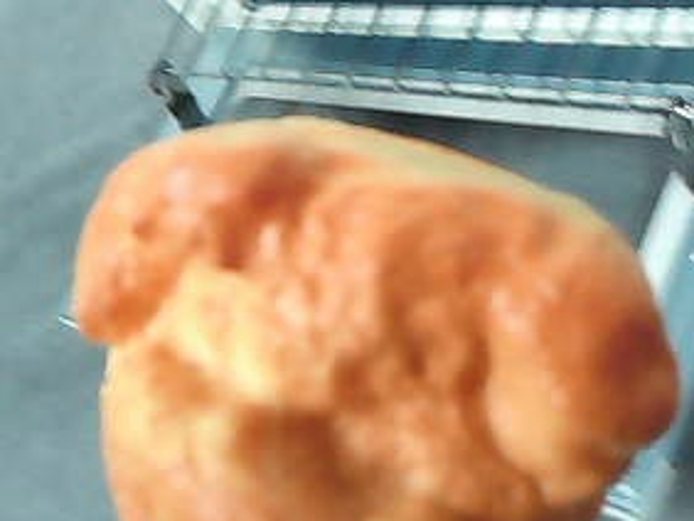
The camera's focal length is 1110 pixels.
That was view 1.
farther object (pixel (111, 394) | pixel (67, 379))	pixel (67, 379)
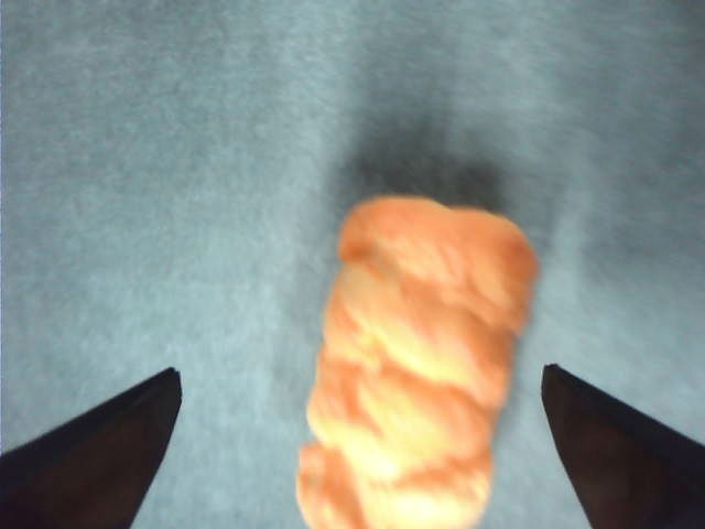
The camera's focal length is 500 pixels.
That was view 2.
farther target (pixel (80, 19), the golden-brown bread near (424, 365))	pixel (80, 19)
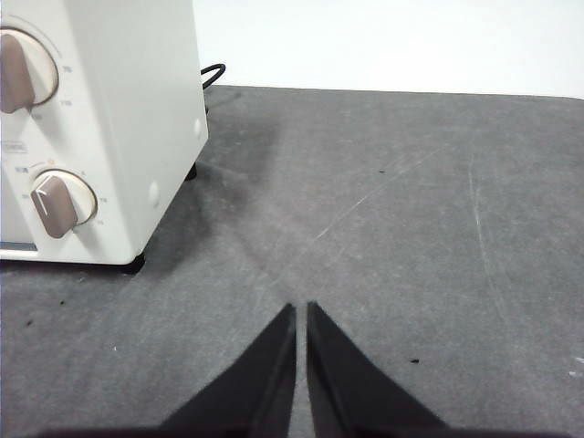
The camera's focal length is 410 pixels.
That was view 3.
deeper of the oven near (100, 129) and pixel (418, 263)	pixel (418, 263)
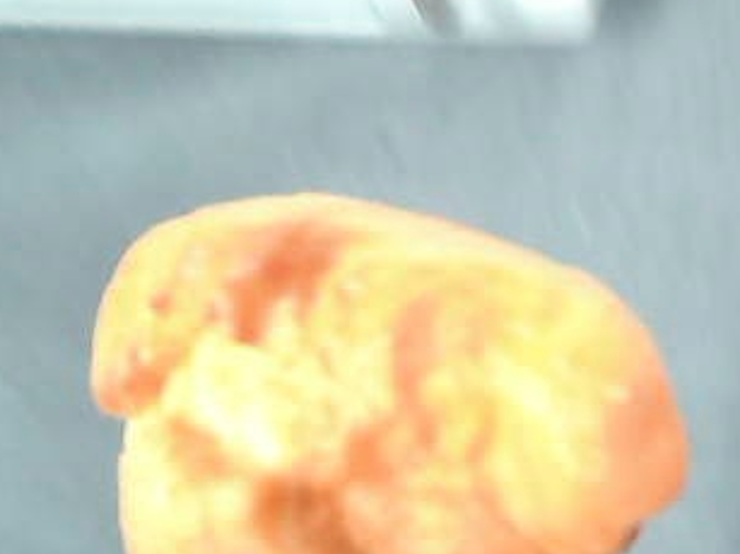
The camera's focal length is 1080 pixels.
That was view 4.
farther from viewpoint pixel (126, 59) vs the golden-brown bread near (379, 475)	pixel (126, 59)
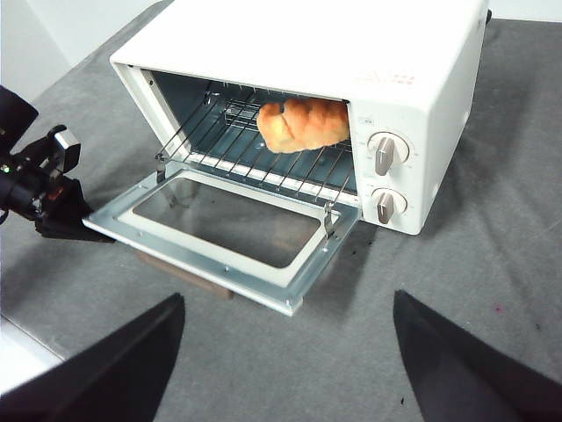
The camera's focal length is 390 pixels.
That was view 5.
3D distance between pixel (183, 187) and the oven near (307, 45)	29 cm
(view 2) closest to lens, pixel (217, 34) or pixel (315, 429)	pixel (315, 429)
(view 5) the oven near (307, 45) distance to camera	38 cm
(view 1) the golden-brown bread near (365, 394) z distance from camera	8 cm
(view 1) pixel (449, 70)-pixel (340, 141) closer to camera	pixel (340, 141)
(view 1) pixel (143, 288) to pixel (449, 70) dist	39 cm
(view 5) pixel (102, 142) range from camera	70 cm
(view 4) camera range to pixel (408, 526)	8 cm
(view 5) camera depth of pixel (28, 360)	47 cm
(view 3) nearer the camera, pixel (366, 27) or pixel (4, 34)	pixel (4, 34)
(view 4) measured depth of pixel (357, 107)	36 cm
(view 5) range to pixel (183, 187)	57 cm
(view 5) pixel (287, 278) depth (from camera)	38 cm
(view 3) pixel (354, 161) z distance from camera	46 cm
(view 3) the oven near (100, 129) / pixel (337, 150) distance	31 cm
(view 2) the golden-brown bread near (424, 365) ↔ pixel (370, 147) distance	8 cm
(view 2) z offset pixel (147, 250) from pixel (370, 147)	3 cm
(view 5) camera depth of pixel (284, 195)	50 cm
